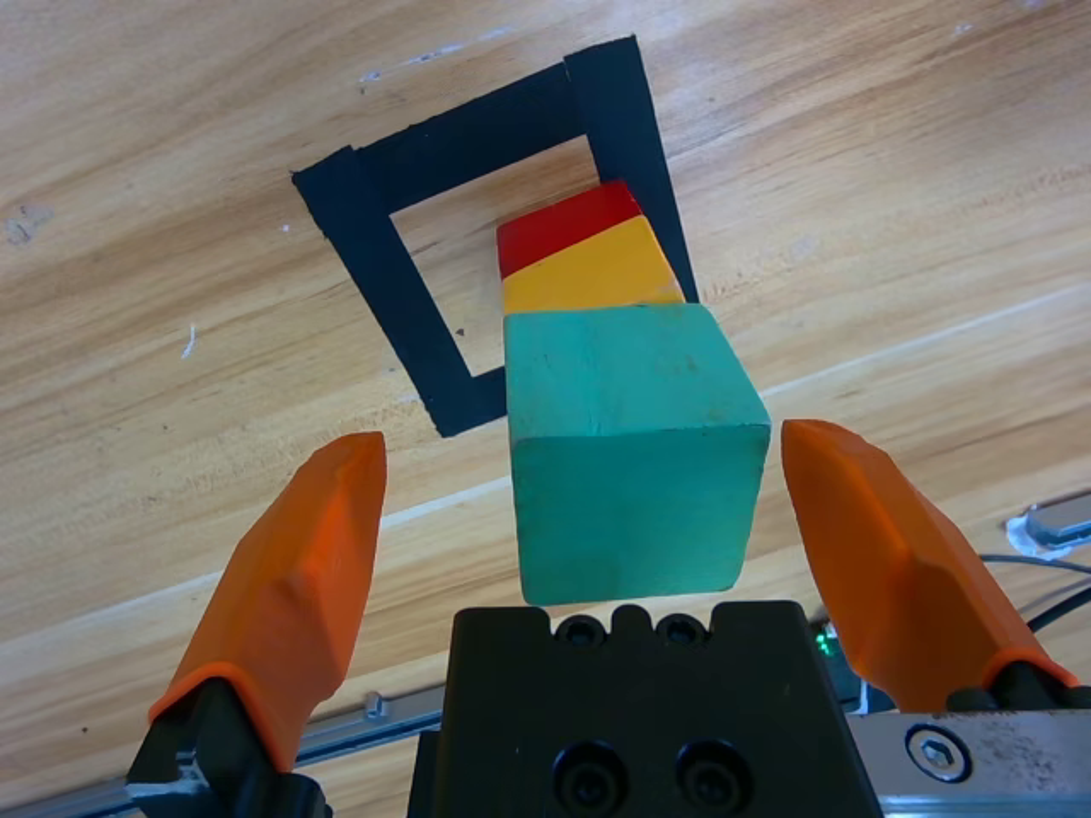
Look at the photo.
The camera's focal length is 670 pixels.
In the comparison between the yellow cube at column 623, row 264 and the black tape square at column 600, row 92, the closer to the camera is the yellow cube.
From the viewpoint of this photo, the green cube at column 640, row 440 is 120 mm away.
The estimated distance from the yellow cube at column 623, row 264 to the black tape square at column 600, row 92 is 61 mm.
